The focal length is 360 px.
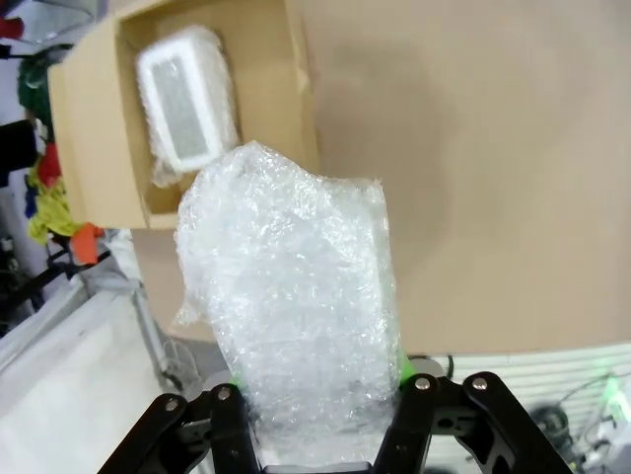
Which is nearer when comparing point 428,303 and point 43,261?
point 428,303

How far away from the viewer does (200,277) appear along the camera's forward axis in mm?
101

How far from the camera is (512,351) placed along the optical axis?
0.447 metres

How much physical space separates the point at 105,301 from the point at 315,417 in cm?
182.5

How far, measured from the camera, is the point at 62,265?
5.114ft

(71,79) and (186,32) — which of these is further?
(71,79)

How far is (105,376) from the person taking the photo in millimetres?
1346

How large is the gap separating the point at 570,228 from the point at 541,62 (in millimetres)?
204

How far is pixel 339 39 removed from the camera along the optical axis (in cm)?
34.3

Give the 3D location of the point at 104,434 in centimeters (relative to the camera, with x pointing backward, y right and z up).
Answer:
(-124.3, -96.8, -86.5)

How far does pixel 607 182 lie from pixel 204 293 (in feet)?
1.544

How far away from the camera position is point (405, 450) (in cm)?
7.7

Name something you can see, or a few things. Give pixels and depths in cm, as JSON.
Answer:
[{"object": "box", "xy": [182, 99], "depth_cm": 32.7}]

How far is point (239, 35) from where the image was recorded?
1.150ft

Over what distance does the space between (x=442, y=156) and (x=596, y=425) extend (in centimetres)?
79.6

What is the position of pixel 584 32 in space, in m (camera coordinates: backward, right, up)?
(-0.282, 0.310, 0.246)

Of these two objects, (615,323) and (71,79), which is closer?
(71,79)

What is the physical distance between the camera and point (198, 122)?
13.42 inches
